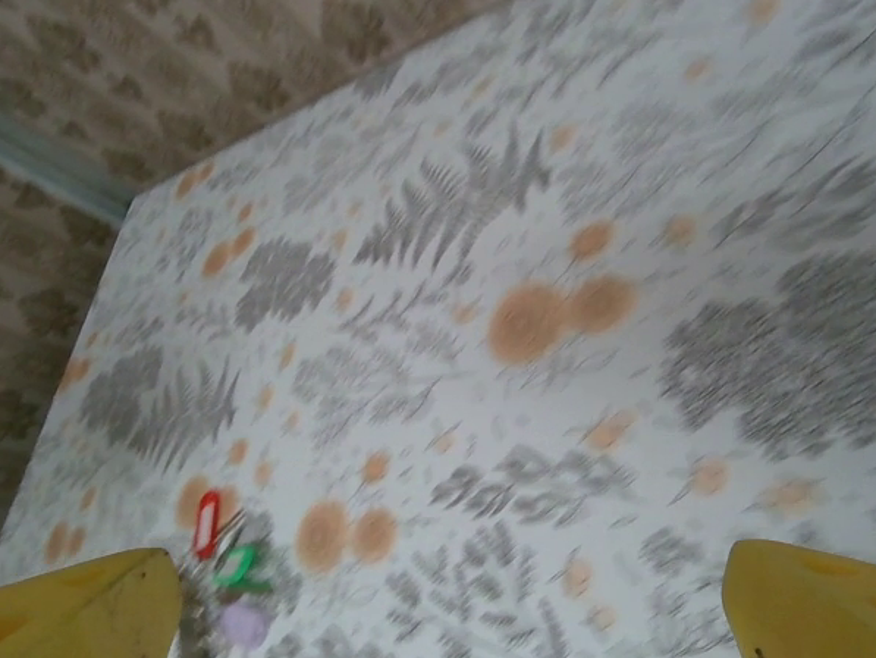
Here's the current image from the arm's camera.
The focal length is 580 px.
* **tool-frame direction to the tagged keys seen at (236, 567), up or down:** down
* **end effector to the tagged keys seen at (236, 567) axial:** 20 cm
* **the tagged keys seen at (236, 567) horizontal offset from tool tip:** left: 13 cm
